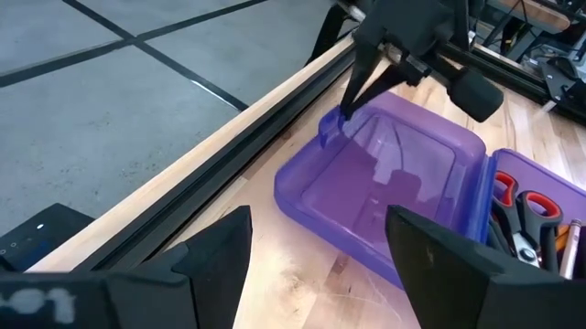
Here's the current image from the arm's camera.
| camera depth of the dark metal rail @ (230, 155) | 22.8 cm |
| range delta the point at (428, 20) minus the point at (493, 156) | -7.6 cm |
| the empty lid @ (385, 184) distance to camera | 26.9 cm |
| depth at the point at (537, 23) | 137.2 cm |
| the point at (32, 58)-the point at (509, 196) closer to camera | the point at (509, 196) |
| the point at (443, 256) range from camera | 7.2 cm |
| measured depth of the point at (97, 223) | 17.8 cm |
